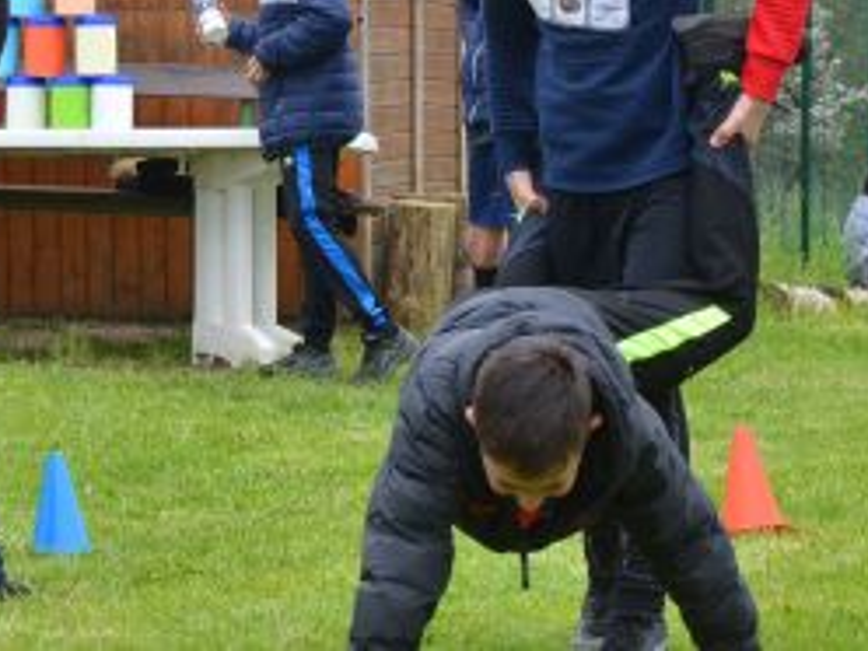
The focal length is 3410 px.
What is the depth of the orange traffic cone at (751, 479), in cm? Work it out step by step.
Edges: (736, 425), (776, 533)
Actual size ≈ 30.7 cm
Size in pixels = √((776 - 736)² + (533 - 425)²) = 115 px
Depth = focal length × actual size / size in pixels = 3410 × 30.7 / 115 = 910.3 cm
